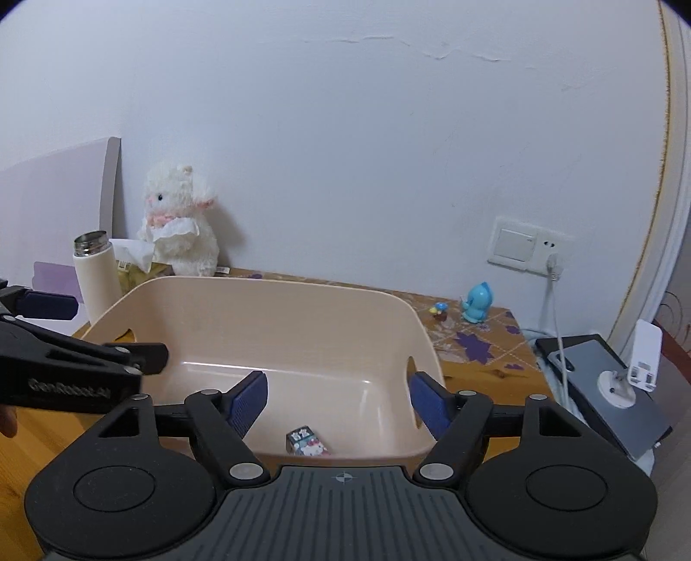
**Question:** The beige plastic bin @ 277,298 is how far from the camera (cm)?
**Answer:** 34.5 cm

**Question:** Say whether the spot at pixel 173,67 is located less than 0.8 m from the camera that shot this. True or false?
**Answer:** True

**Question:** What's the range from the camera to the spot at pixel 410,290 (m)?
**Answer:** 0.615 m

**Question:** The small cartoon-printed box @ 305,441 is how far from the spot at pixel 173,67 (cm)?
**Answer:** 68.6 cm

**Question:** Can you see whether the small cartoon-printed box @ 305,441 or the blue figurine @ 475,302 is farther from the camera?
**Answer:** The blue figurine

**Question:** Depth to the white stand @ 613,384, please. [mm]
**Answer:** 431 mm

